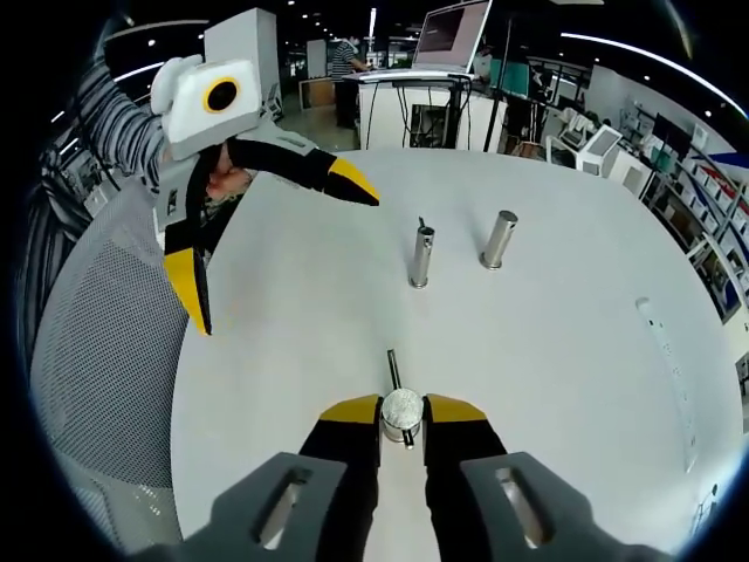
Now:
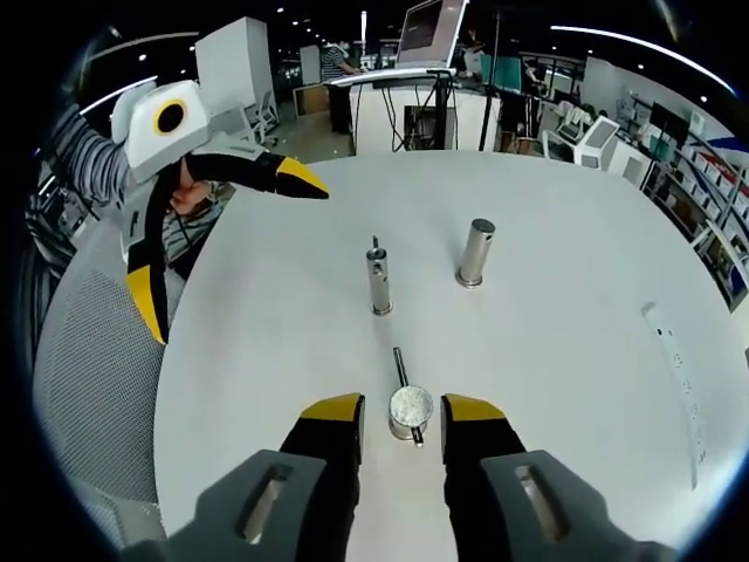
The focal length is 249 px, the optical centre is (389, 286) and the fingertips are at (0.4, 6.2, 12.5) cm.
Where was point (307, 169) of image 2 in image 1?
[357, 170]
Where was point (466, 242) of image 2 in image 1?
[492, 229]
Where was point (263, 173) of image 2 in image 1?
[313, 171]
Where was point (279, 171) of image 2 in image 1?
[330, 170]
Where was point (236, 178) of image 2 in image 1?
[282, 171]
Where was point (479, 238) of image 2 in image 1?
[504, 226]
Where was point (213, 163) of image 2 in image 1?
[258, 151]
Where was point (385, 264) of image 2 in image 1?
[432, 239]
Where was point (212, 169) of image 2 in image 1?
[256, 157]
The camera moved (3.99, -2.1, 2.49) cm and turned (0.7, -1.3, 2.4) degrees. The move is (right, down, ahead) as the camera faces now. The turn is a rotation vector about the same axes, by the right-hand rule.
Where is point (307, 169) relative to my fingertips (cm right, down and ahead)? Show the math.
Match in image 1: (357, 170)
Lens distortion: too large to triangulate
Depth by eye ≈ 17.4 cm
Right of the camera ≈ -6.6 cm
Down from the camera ≈ -9.4 cm
From the fingertips = (right, down, depth) - fingertips = (-6.6, -9.4, 17.4) - (0.4, 6.2, 12.5) = (-7.0, -15.6, 4.9) cm
Between the fingers? no
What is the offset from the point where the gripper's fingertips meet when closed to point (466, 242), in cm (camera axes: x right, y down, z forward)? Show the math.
Match in image 1: (492, 229)
Lens distortion: too large to triangulate
Depth by eye ≈ 20.2 cm
Right of the camera ≈ 6.5 cm
Down from the camera ≈ -3.8 cm
From the fingertips = (right, down, depth) - fingertips = (6.5, -3.8, 20.2) - (0.4, 6.2, 12.5) = (6.1, -10.0, 7.7) cm
Between the fingers? no
